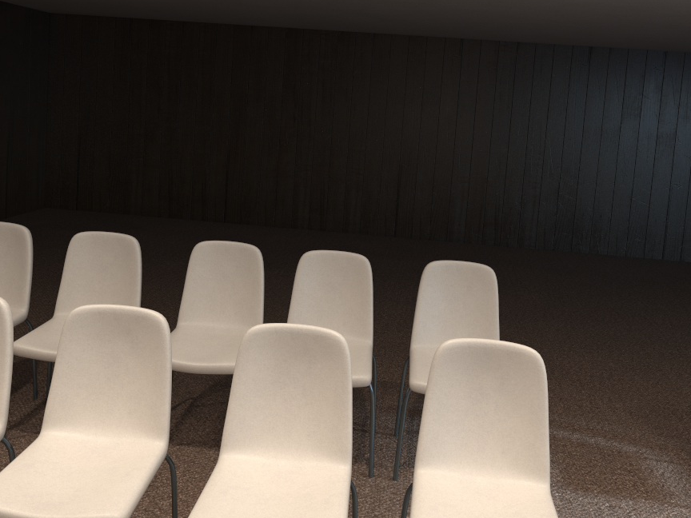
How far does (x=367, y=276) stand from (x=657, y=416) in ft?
6.28

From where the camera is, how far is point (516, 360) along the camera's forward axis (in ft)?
7.75

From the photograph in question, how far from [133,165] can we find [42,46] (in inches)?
71.3

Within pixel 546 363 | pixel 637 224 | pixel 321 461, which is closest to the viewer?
pixel 321 461

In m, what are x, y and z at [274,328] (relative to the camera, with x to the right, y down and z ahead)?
(-0.24, 0.23, 2.39)

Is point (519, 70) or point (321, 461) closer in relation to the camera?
point (321, 461)

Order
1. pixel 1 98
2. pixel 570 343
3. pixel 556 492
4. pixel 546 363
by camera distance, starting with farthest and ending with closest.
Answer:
pixel 1 98 > pixel 570 343 > pixel 546 363 > pixel 556 492

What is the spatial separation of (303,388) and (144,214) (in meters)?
6.99

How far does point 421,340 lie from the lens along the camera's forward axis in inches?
138

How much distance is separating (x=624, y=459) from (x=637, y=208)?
540cm

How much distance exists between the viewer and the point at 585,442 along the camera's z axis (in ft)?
12.2

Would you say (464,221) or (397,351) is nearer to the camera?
(397,351)

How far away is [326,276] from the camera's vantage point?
11.7 feet

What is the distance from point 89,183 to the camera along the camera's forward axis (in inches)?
351

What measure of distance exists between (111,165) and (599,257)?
609cm

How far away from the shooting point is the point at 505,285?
6.70 m

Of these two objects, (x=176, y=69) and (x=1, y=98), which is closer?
(x=1, y=98)

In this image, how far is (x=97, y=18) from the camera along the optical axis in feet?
27.7

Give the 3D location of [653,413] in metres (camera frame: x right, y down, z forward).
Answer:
(1.75, 0.87, 4.11)

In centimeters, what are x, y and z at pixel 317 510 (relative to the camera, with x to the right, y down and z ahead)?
(-8, 72, 216)

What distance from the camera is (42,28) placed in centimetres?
837

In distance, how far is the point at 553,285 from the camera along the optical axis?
6.82 meters

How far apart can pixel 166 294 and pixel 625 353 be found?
3.50 meters
